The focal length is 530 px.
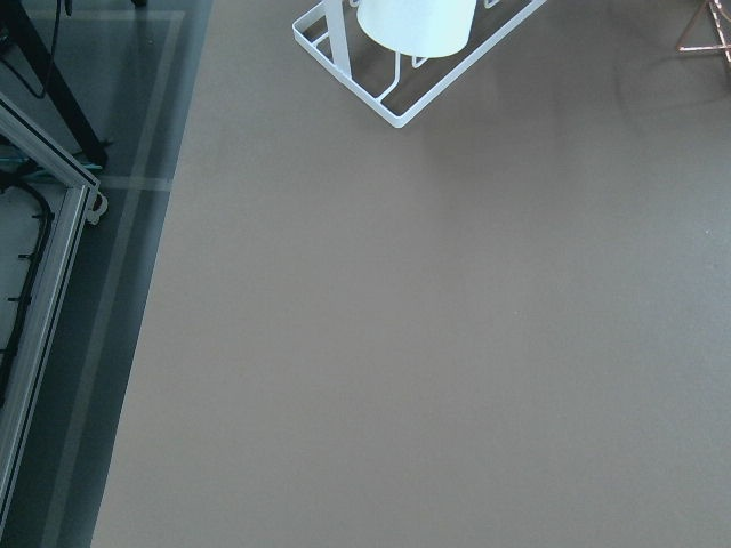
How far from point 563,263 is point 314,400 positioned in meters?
0.199

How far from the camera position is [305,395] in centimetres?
36.1

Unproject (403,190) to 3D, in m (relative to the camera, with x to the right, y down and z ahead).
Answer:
(0.028, -0.066, 0.401)

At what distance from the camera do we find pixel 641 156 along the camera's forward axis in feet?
1.301

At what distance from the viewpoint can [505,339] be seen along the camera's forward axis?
36.4cm

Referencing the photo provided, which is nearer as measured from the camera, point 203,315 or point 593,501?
point 593,501

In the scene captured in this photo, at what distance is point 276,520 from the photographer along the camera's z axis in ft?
1.114

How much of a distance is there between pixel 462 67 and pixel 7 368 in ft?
3.993

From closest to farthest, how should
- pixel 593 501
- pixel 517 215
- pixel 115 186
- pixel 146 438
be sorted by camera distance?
pixel 593 501
pixel 146 438
pixel 517 215
pixel 115 186

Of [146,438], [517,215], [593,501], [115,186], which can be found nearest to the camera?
[593,501]

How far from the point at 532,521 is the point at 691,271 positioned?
0.203 meters

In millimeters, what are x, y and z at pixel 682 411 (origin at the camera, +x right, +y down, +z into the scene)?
(205, 87, 343)

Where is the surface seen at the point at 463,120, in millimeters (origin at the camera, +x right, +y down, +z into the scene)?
(76, -122, 415)

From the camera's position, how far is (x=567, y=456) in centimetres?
34.0

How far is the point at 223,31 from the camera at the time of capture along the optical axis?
453mm

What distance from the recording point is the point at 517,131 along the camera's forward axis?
1.342 feet

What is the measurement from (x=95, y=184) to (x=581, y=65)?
1288 millimetres

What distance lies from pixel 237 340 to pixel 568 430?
0.231 m

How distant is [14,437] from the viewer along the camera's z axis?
110.7cm

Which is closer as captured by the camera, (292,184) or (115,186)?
(292,184)

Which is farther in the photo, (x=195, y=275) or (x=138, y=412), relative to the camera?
(x=195, y=275)

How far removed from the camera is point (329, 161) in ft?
1.351

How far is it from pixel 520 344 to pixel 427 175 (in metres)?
0.142
